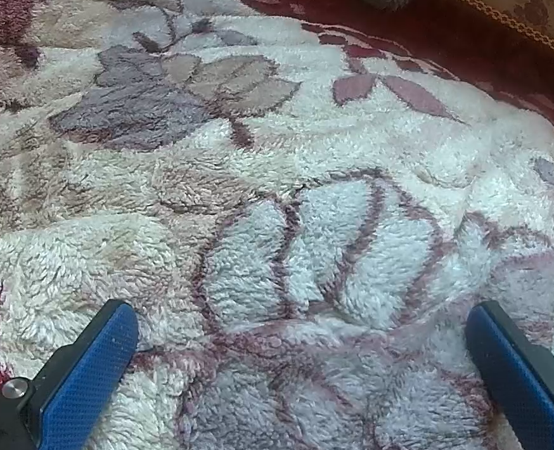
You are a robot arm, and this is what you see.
Operator: Tell me the distance between the surface at 71,49 and the surface at 292,24. No need to be exact.
Robot: 170 millimetres
Operator: The surface at 51,113 or the surface at 292,24, farther from camera?
Robot: The surface at 292,24
Operator: Tell me the distance from the viewpoint to the surface at 532,348. No need to be exact.
Robot: 80 millimetres
Operator: Of the surface at 230,285 and the surface at 472,94, is the latter farther from the camera?
Robot: Yes
Operator: How far into the scene is the surface at 386,284, counting from the camera? No need to be exact.
Robot: 119 millimetres
Operator: Based on this photo, what's the distance between the surface at 532,348 and the surface at 386,284? No need to be exact.
Robot: 51 millimetres
Operator: Estimate the camera's range to the surface at 71,49. No need to be exact.
Robot: 216 millimetres
